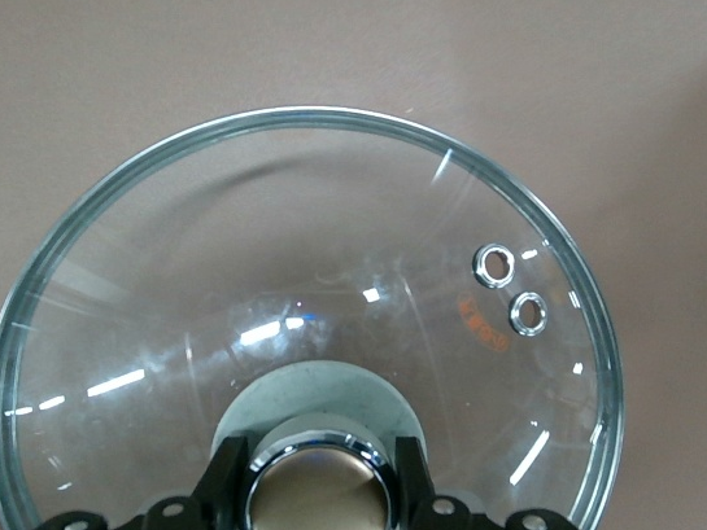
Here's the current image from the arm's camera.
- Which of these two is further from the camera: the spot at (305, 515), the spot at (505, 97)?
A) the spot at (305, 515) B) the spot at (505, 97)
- B)
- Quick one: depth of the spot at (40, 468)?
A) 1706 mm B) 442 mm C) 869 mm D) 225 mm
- D)
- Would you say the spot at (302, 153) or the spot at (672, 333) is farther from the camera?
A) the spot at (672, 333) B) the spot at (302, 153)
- A)
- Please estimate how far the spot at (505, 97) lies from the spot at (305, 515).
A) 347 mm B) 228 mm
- B)
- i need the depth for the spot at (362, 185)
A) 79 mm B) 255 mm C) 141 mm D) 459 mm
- B)
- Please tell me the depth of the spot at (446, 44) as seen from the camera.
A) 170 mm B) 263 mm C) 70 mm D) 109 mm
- B)
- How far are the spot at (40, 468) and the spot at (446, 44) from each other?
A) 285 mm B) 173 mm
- A)
